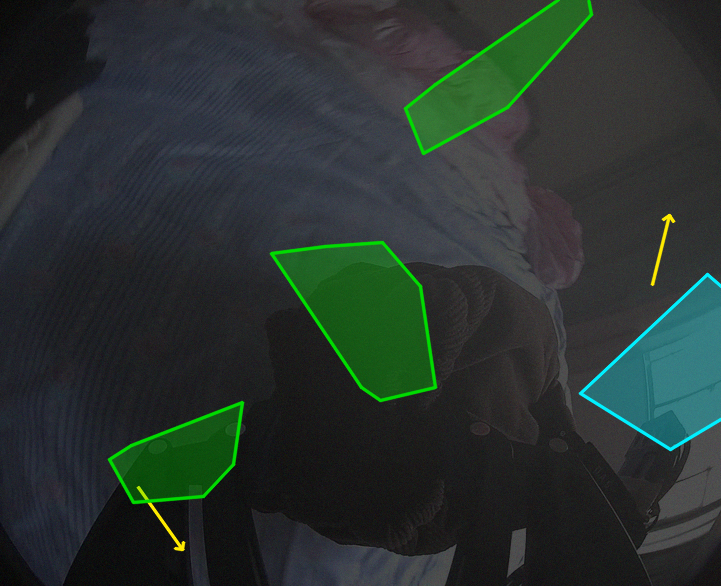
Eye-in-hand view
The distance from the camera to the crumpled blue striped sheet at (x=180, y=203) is 16 centimeters.
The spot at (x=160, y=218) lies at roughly 15 centimeters from the camera.
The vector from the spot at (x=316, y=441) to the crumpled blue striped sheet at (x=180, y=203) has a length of 18 centimeters.
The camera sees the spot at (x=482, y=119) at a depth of 53 centimeters.
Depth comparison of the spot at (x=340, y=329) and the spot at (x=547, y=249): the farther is the spot at (x=547, y=249).
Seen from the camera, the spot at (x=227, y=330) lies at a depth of 17 centimeters.
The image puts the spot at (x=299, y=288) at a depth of 21 centimeters.
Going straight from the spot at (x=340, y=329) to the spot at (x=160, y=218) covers 16 centimeters.
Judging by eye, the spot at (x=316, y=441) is 9 centimeters from the camera.
